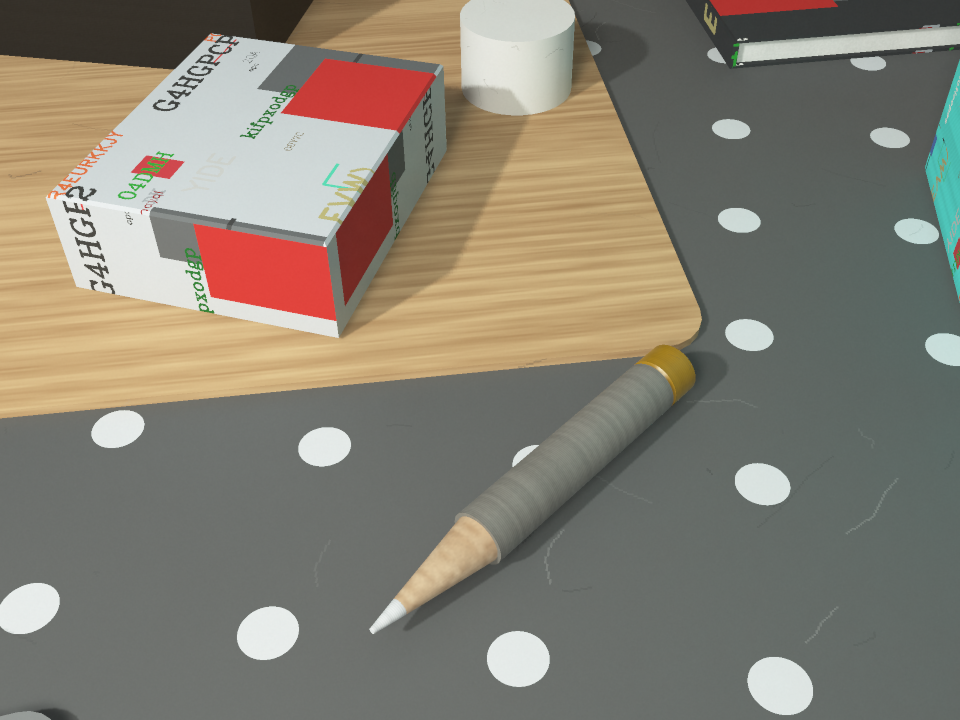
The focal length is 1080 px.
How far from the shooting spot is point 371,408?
243mm

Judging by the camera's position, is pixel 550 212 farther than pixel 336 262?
Yes

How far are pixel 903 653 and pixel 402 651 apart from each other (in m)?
0.092

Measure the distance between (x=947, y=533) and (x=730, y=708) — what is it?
0.063 m

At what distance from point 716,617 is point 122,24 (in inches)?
10.42

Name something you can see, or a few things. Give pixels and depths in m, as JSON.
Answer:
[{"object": "box", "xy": [257, 182], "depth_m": 0.254}]

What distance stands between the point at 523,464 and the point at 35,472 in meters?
0.105

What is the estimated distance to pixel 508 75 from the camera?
321 mm

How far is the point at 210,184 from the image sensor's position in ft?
0.834

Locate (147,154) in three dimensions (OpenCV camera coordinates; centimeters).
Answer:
(-8.1, -5.0, 26.4)

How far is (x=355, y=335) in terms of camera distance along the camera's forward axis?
258 mm

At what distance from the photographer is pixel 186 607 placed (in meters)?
0.205

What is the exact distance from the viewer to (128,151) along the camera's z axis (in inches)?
10.43

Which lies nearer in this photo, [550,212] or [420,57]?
[550,212]

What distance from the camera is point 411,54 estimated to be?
359 mm

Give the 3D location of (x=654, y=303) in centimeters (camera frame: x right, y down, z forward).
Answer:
(4.3, -1.4, 26.5)

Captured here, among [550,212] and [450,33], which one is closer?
[550,212]

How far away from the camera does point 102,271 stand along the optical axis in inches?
10.40
